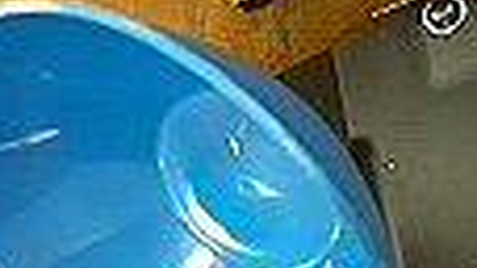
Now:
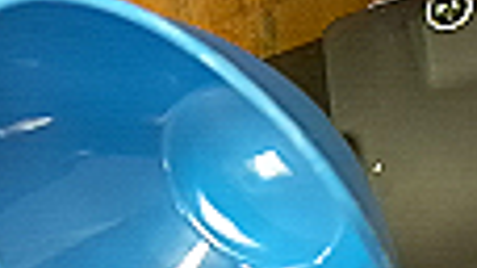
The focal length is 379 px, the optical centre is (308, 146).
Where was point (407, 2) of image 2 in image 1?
[407, 10]
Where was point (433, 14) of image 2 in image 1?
[429, 20]
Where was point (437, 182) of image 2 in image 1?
[446, 175]
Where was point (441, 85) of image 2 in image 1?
[443, 86]
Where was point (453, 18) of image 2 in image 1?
[449, 22]
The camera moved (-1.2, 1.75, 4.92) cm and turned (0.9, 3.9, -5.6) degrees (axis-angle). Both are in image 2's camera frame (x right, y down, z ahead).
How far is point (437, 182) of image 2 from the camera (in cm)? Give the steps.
Match in image 1: (446, 175)
Lens distortion: small
With the camera's turn undone = (446, 175) rotated by (-0.9, -3.9, 5.6) degrees = (414, 192)
Shift in x = 414 - 437 = -23 px
Pixels from centre = 414 - 308 = 106 px
Depth = (focal length * move right - pixels from centre * move ahead) / shift = (379 * (-1.2) - 106 * 4.92) / (-23) = (-454.8 - 521.52) / (-23) = -976.32 / (-23) = 42.4 cm
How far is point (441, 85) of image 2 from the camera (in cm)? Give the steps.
Match in image 1: (443, 86)
Lens distortion: small
With the camera's turn undone = (443, 86) rotated by (-0.9, -3.9, 5.6) degrees = (419, 105)
Shift in x = 419 - 441 = -22 px
Pixels from centre = 419 - 308 = 111 px
Depth = (focal length * move right - pixels from centre * move ahead) / shift = (379 * (-1.2) - 111 * 4.92) / (-22) = (-454.8 - 546.12) / (-22) = -1000.92 / (-22) = 45.5 cm
